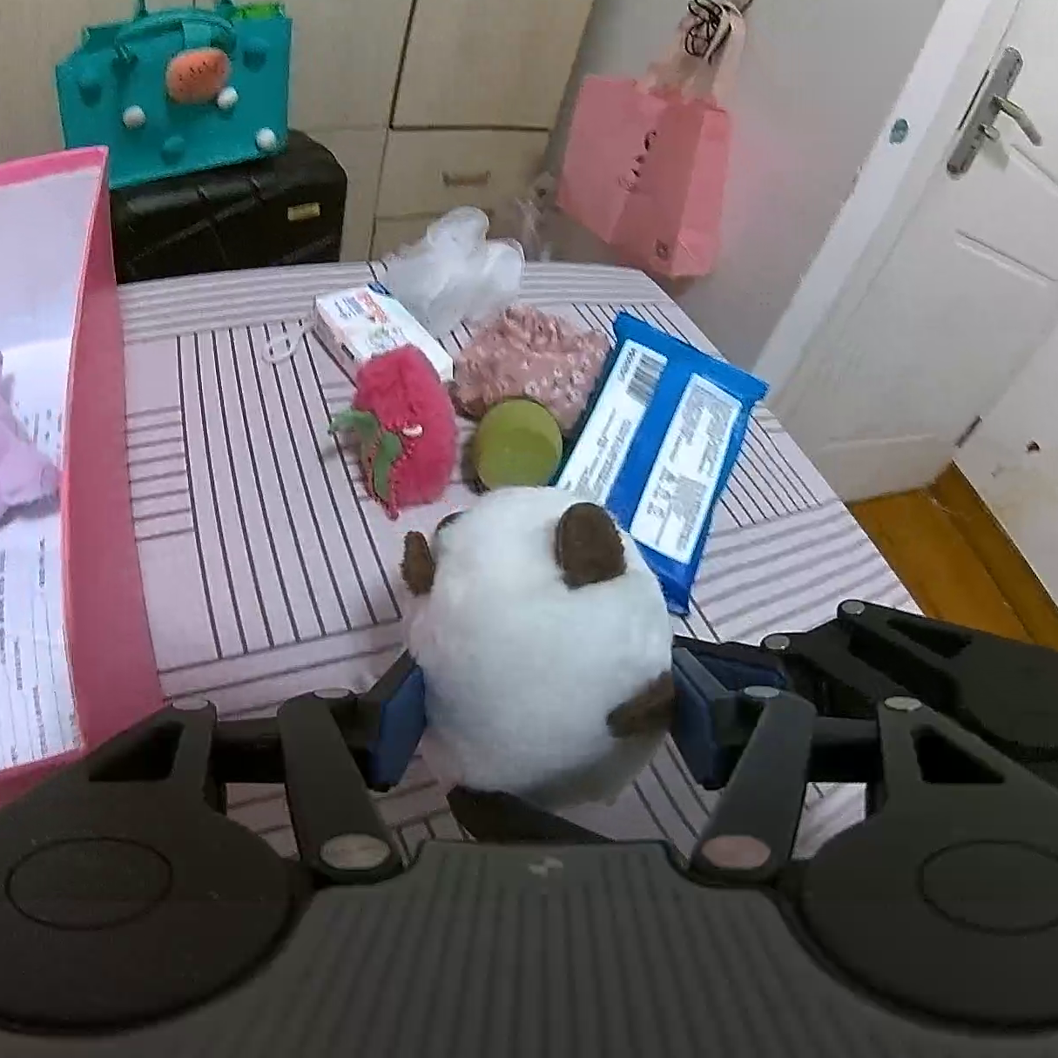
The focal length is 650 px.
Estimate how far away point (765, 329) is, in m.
0.860
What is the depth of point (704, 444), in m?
0.302
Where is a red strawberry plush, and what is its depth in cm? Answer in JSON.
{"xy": [408, 428], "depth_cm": 25.2}
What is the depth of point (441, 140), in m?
1.038
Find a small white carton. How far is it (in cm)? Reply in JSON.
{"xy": [378, 322], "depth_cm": 31.9}
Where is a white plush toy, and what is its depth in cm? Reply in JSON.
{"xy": [534, 636], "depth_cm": 13.0}
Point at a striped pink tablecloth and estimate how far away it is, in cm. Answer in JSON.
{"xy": [255, 496], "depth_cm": 25.9}
